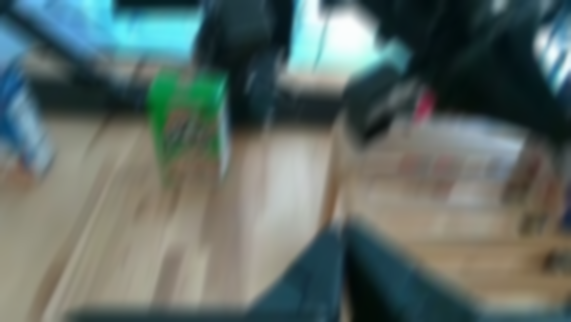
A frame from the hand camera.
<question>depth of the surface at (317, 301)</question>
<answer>I'd estimate 0.061 m.</answer>
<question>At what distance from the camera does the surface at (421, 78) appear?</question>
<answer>It's roughly 0.233 m from the lens.</answer>
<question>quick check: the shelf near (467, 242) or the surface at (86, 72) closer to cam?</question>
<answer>The shelf near (467, 242) is closer to the camera.</answer>
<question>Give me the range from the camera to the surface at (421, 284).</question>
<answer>It's 0.066 m away.</answer>
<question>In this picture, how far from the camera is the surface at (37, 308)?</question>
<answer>I'd estimate 0.347 m.</answer>
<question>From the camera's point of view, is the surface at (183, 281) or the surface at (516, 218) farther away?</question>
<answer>The surface at (183, 281) is deeper.</answer>
